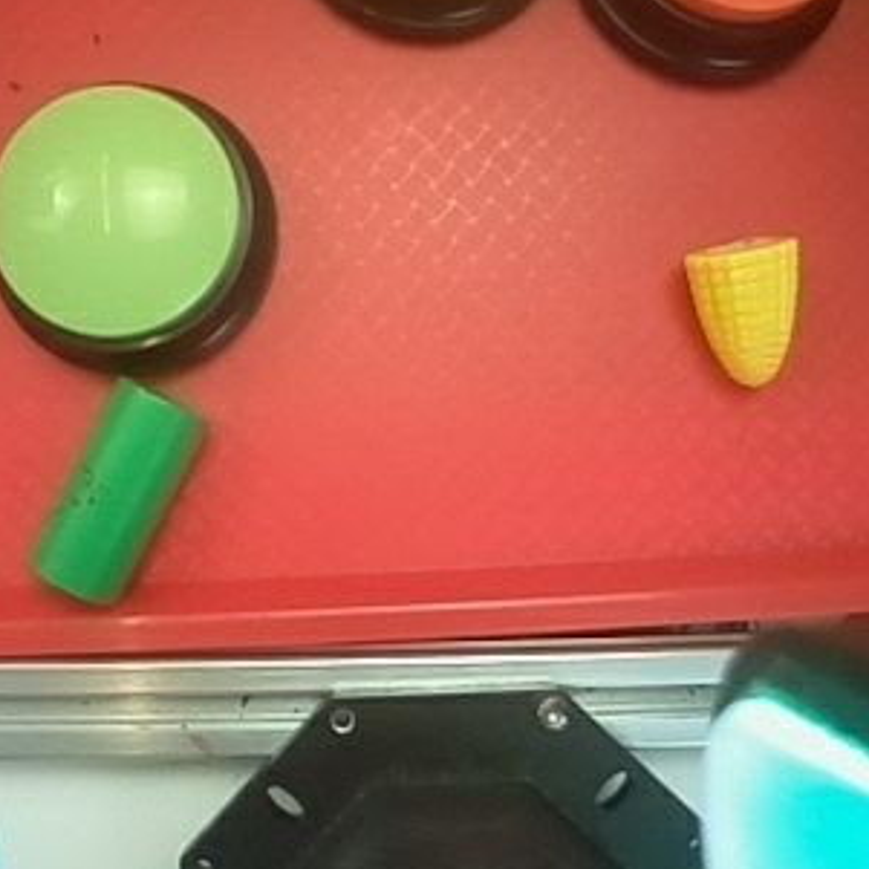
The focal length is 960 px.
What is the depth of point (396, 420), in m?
0.297
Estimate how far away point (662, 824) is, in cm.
26.1
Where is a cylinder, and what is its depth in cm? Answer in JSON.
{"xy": [116, 492], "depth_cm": 26.9}
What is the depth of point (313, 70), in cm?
30.2
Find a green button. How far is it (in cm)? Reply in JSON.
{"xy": [125, 215], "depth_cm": 26.5}
